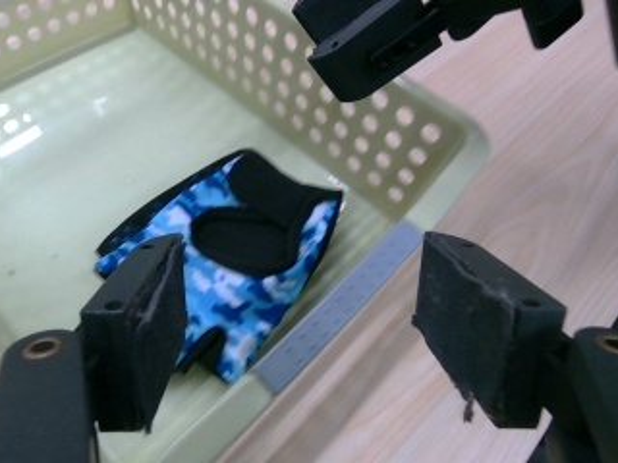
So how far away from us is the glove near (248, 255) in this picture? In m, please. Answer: From where the picture was taken, the glove near (248, 255) is about 0.201 m away.
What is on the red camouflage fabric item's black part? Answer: The camouflage fabric item is blue, not red, and its black part looks plain.
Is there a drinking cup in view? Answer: No, there is no drinking cup in view.
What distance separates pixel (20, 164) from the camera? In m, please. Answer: From where the picture was taken, pixel (20, 164) is about 0.238 m away.
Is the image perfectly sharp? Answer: No, the image looks somewhat soft and slightly blurry.
